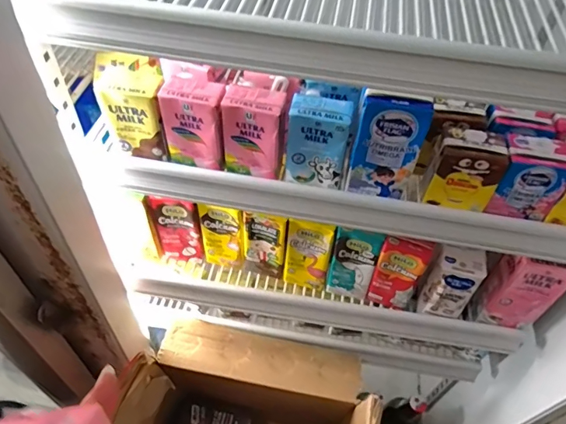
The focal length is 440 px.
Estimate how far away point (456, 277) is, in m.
0.475
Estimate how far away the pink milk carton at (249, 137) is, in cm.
38.7
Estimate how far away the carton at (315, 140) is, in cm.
38.4
